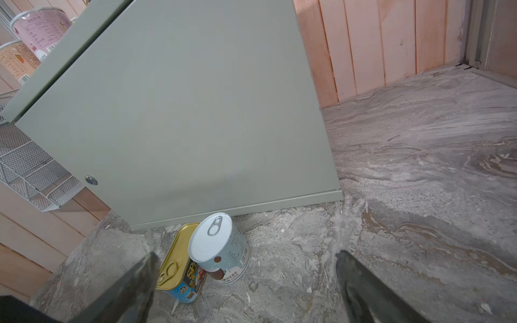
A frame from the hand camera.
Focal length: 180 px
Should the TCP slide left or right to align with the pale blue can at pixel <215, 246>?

Looks like left.

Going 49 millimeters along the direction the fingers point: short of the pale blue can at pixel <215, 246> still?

Yes

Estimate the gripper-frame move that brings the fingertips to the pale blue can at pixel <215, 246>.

Go 39 millimeters to the left, 126 millimeters down and 110 millimeters forward.

